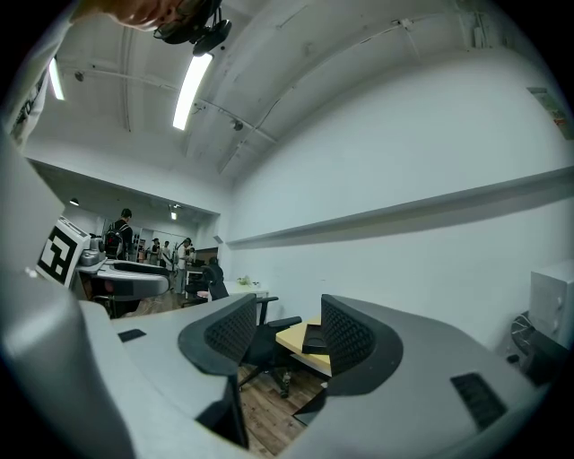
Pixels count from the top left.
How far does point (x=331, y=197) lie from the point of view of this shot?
110.6 centimeters
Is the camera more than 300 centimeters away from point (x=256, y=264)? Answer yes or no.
no
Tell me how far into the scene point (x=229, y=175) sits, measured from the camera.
332.2 centimeters
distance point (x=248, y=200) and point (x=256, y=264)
116.5 centimeters
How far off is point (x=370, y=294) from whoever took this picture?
83.4 centimeters
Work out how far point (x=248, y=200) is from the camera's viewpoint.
240.9 centimeters
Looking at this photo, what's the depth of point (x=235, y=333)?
7.7 centimeters
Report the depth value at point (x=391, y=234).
82.5 centimeters
